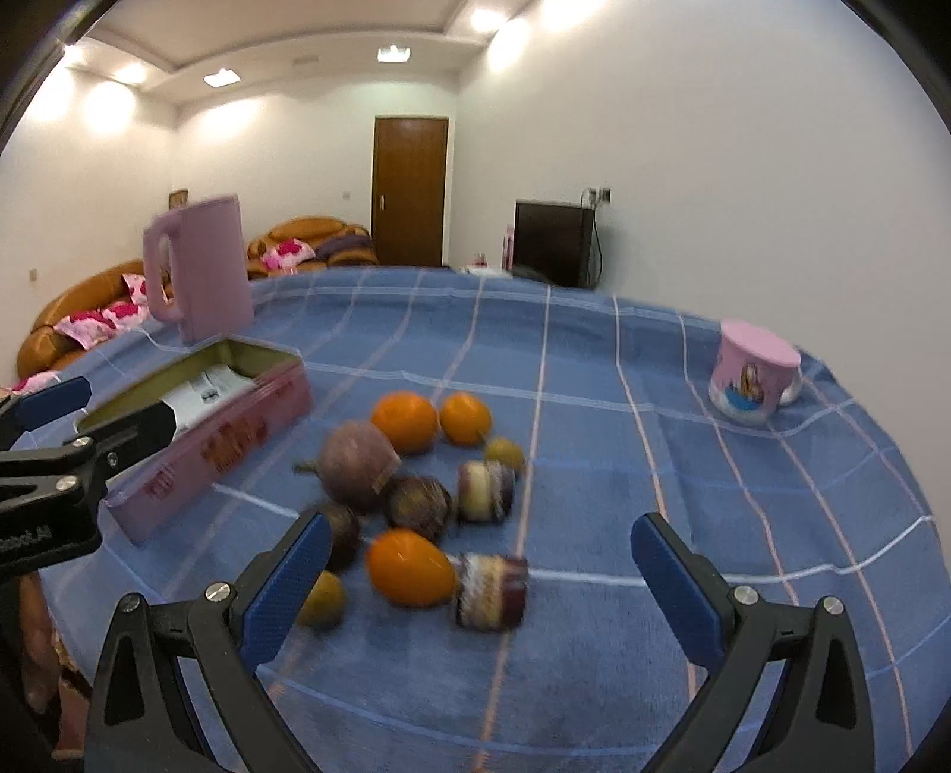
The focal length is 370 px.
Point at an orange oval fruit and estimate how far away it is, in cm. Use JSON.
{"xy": [404, 417], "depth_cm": 23.5}
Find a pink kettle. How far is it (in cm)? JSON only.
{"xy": [202, 256], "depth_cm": 37.4}
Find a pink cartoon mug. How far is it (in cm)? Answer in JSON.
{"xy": [754, 379], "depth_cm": 28.6}
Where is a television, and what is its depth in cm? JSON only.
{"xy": [553, 234], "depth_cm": 168.1}
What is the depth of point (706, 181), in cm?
88.9
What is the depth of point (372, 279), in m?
0.486
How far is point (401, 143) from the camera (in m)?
3.375
